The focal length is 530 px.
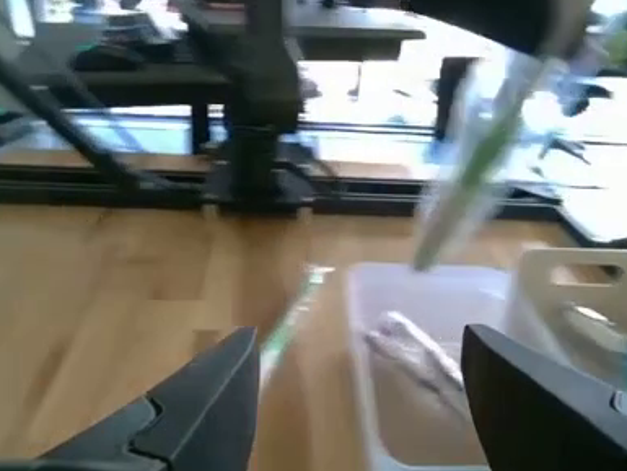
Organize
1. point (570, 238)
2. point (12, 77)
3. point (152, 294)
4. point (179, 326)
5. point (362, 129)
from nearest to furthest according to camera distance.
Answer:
1. point (179, 326)
2. point (152, 294)
3. point (12, 77)
4. point (570, 238)
5. point (362, 129)

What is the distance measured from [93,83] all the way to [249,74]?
1.465ft

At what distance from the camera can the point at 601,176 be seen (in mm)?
3275

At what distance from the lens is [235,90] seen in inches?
21.83

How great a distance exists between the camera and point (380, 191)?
2.215 feet

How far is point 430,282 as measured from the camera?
40.9 cm

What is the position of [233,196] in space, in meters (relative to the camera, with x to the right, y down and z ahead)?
(-0.091, -0.044, 0.603)

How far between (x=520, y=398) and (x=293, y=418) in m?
0.29

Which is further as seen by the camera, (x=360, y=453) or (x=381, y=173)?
(x=381, y=173)

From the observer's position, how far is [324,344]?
0.42 m

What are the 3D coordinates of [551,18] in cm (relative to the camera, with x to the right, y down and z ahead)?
(6.2, -5.6, 13.7)

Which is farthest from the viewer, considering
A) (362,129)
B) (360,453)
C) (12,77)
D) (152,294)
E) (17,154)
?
(362,129)

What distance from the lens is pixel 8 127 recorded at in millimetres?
3117

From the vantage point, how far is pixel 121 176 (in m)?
0.60

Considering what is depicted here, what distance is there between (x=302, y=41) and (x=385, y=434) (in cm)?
84.5

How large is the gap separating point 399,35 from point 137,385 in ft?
2.94

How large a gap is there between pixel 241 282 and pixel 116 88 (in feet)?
1.82

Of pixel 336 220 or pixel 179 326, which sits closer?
pixel 179 326

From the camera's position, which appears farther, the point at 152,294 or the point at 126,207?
the point at 126,207

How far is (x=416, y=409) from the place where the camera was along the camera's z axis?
0.36m

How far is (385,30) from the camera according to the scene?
1038mm

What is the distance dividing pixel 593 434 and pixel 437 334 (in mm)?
368

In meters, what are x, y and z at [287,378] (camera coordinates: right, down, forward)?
(-0.019, 0.104, 0.380)
